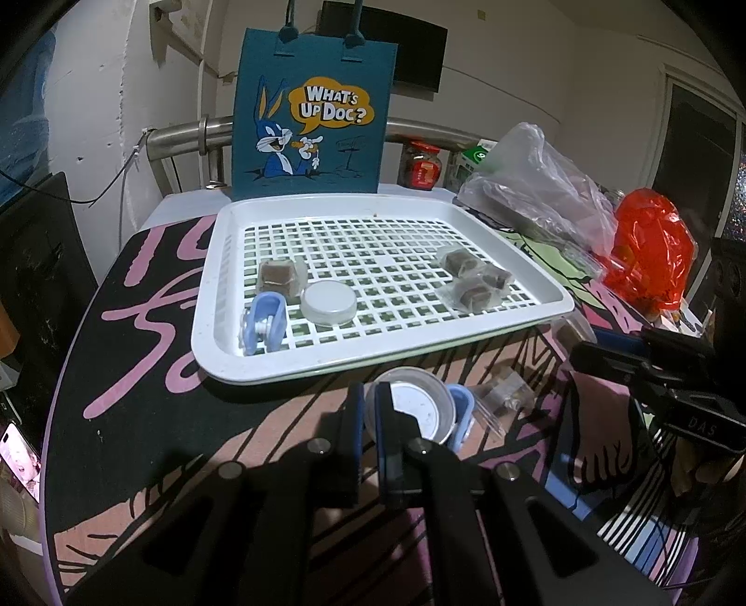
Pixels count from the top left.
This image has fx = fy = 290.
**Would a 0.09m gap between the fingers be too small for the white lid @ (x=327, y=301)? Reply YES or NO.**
NO

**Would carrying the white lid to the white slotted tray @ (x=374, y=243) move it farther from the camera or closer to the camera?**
farther

